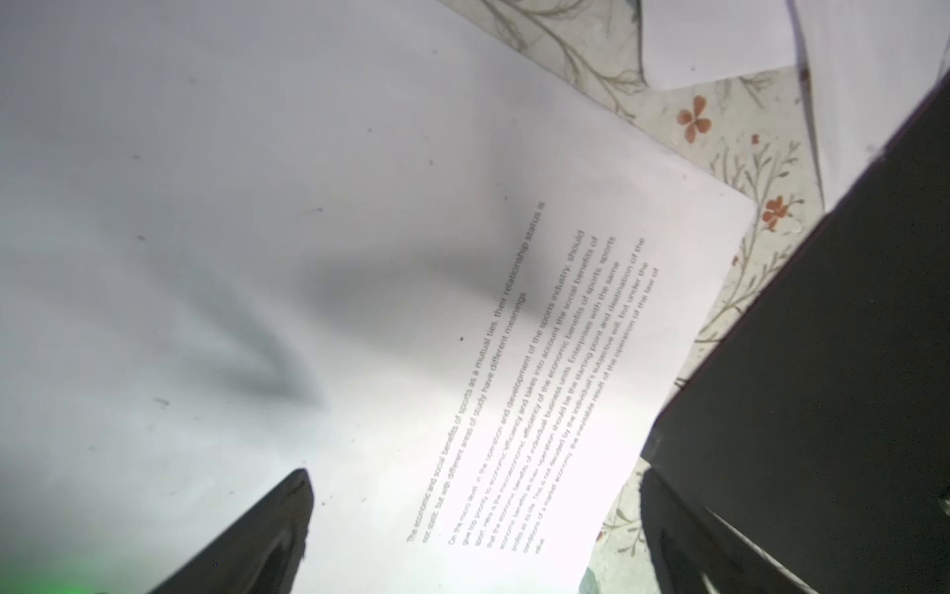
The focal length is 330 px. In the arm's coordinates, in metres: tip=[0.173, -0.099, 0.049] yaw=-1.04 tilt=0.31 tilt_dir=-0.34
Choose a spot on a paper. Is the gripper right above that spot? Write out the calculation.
Paper: pixel (351, 258)
Where the gripper would land: (447, 407)
Offset right in the image ≈ -0.031 m
Offset up in the image ≈ 0.056 m
Image right, in the arm's axes = (cos(yaw), sin(yaw)) = (cos(-1.04), sin(-1.04)) = (0.506, -0.862)
Image up, in the arm's axes = (-sin(yaw), cos(yaw)) = (0.862, 0.506)
Move = offset right · image right + offset up · image up = -0.031 · (0.506, -0.862) + 0.056 · (0.862, 0.506) = (0.033, 0.055) m
Goal = tip + move = (0.173, -0.099) + (0.033, 0.055) = (0.206, -0.044) m
Distance to move = √(0.033² + 0.055²) = 0.064 m
Lined up (within 0.02 m)? 0.064 ≥ 0.02, so no
